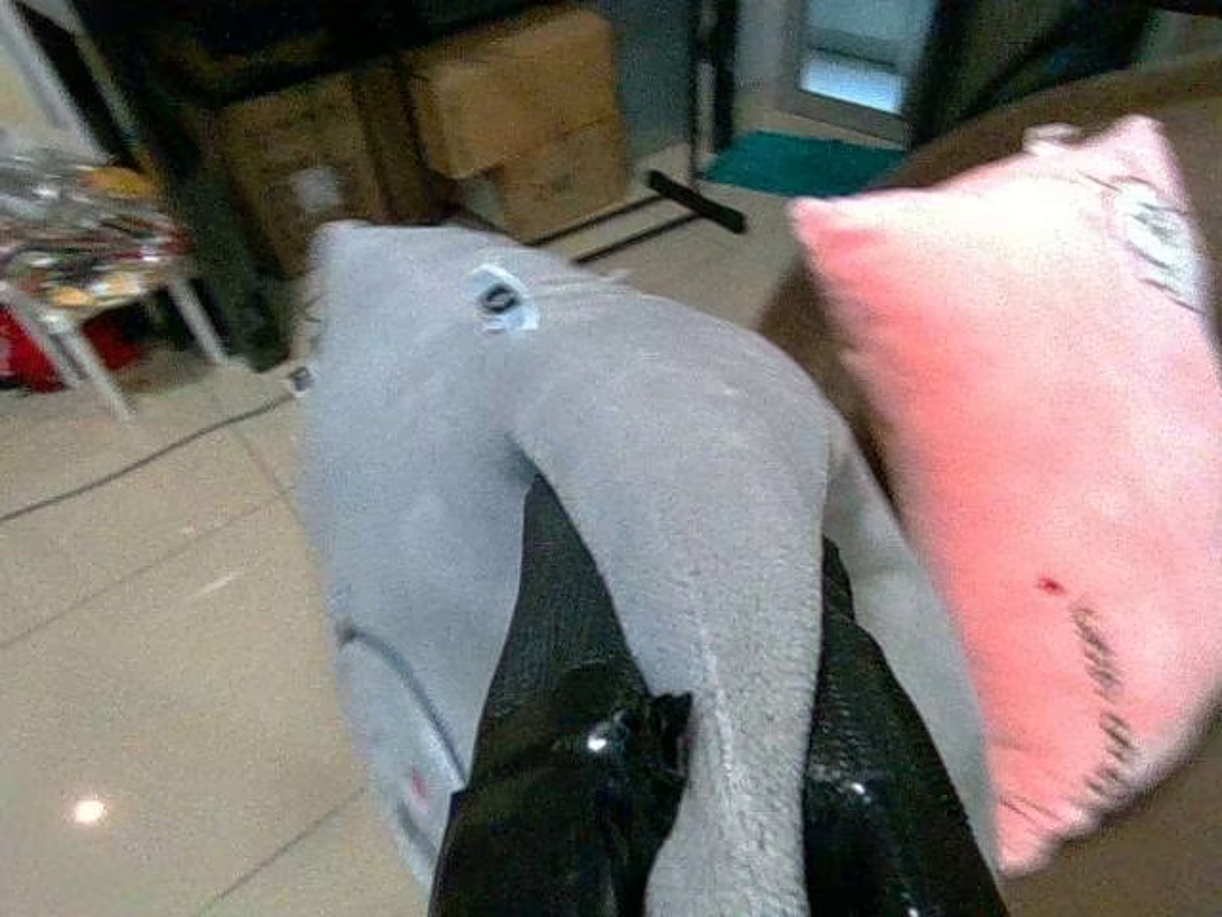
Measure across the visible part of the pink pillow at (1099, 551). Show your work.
Physical size ~ 36.1 cm
Endpoints: (977, 170), (1169, 766)
Apparent size = sqrt((1169 - 977)**2 + (766 - 170)**2) = 626 px
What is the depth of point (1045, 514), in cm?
40.8
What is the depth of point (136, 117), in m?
1.219
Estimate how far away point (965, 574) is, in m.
0.429
